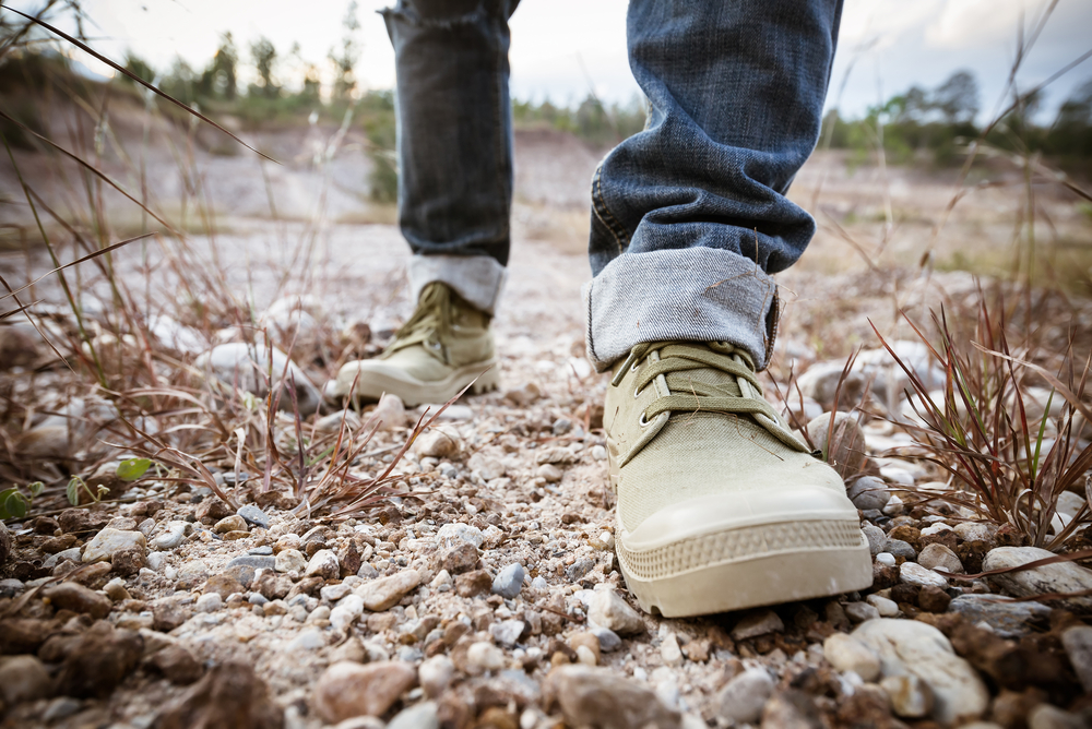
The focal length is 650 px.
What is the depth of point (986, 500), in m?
0.338
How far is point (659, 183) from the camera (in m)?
0.383
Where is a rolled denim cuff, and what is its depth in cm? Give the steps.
Location: (679, 302)
Edges: (585, 307), (778, 300)
Span in pixels = √((778 − 585)² + (307 − 300)²) = 193 px
Real span ≈ 10.8 cm
Distance = focal length × real span ÷ span in pixels = 650 × 10.8 ÷ 193 = 36.4 cm
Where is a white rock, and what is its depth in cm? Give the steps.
Location: (927, 665)
Edges: (869, 620), (984, 710)
Span in pixels = √((984 − 869)² + (710 − 620)²) = 146 px
Real span ≈ 5.5 cm
Distance = focal length × real span ÷ span in pixels = 650 × 5.5 ÷ 146 = 24.5 cm
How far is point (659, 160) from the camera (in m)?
0.377
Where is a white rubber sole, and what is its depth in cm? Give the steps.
Location: (745, 552)
Edges: (620, 565), (865, 539)
Span in pixels = √((865 − 620)² + (565 − 539)²) = 246 px
Real span ≈ 10.2 cm
Distance = focal length × real span ÷ span in pixels = 650 × 10.2 ÷ 246 = 27.0 cm
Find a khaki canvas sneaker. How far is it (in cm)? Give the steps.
Location: (721, 490)
Edges: (625, 361), (802, 597)
Span in pixels = √((802 − 625)² + (597 − 361)²) = 295 px
Real span ≈ 13.4 cm
Distance = focal length × real span ÷ span in pixels = 650 × 13.4 ÷ 295 = 29.5 cm
